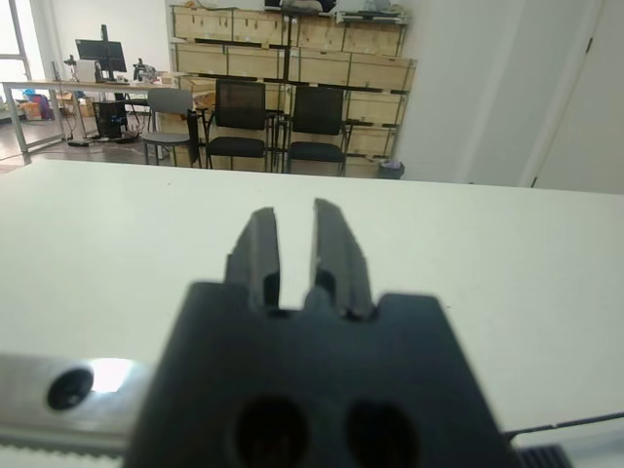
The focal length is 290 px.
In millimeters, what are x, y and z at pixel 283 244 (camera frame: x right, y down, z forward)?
(-15, 11, 363)

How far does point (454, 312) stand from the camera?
0.27 m

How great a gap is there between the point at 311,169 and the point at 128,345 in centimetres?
239.6

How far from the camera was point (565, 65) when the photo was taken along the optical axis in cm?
207.6

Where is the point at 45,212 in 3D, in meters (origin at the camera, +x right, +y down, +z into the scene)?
(-0.344, -0.032, 0.393)

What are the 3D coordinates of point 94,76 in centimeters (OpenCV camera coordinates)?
(-185.2, -146.7, 262.6)

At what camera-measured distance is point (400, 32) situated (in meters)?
2.45

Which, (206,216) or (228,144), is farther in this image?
(228,144)

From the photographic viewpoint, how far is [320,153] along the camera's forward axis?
230.0 centimetres

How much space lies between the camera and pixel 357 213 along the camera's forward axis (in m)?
0.47

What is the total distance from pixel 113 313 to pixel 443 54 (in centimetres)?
293.3

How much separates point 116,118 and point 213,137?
78.00 inches

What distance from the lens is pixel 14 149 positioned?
8.828ft

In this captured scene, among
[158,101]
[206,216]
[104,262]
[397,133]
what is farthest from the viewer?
[397,133]

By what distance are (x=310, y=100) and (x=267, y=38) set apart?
700mm

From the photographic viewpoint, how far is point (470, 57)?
227.7 cm

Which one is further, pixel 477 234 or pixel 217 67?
pixel 217 67

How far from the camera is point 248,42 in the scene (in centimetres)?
242.6

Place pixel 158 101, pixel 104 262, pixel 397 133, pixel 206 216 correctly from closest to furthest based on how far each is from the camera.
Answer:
pixel 104 262 < pixel 206 216 < pixel 158 101 < pixel 397 133

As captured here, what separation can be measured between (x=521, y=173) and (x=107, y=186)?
3.02 m

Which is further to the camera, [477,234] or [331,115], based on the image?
[331,115]

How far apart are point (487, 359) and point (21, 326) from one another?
37.3cm

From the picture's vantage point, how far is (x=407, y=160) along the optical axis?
271.5cm
